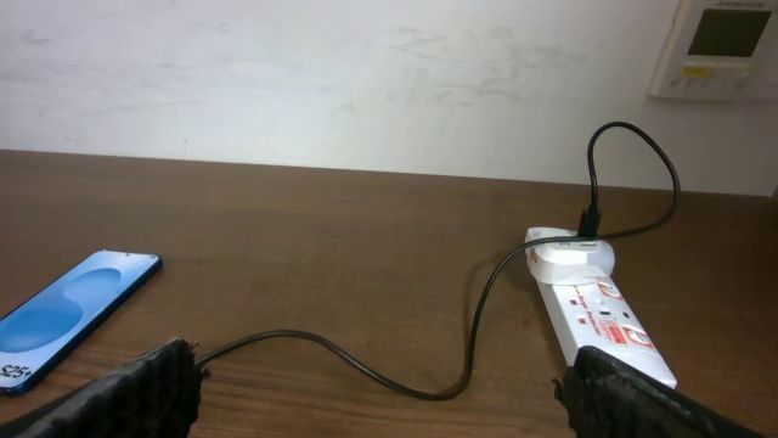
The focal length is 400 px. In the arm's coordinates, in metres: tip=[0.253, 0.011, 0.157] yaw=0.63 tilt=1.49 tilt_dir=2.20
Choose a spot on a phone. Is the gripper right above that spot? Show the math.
Phone: at (46, 326)
Where the gripper would land: below the picture
Error right in the picture ≈ -0.265 m
Error up in the picture ≈ 0.161 m
Picture right, in the arm's axes = (cos(yaw), sin(yaw)) = (cos(0.63), sin(0.63)) = (0.808, 0.589)
Picture up, in the arm's axes = (-sin(yaw), cos(yaw)) = (-0.589, 0.808)
Move = error right · picture right + error up · picture up = -0.265 · (0.808, 0.589) + 0.161 · (-0.589, 0.808) = (-0.309, -0.026) m
Goal = tip + move = (0.253, 0.011) + (-0.309, -0.026) = (-0.056, -0.015) m
Length of the move = √((-0.309)² + (-0.026)²) = 0.310 m
Lined up (within 0.02 m)? 0.310 ≥ 0.02, so no
